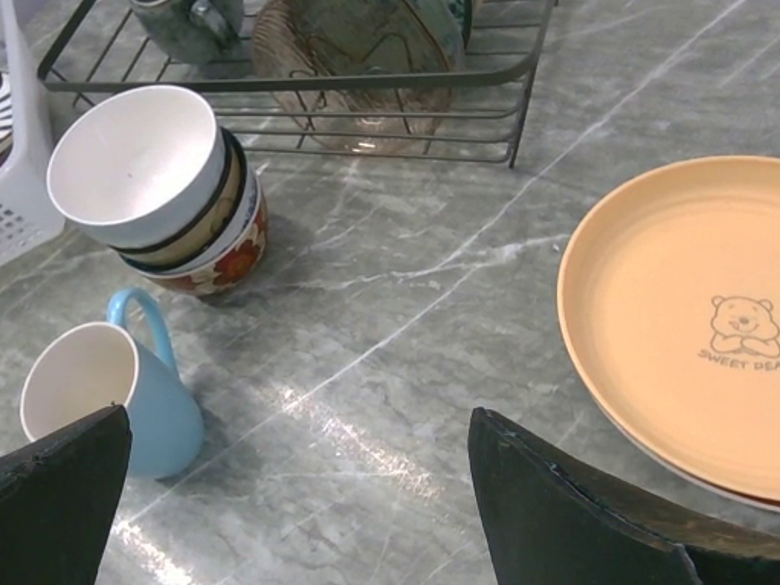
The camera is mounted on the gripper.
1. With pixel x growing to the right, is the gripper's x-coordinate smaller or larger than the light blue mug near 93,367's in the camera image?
larger
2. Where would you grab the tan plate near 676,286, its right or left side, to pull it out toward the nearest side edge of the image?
right
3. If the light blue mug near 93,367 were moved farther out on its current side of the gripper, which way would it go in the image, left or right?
left
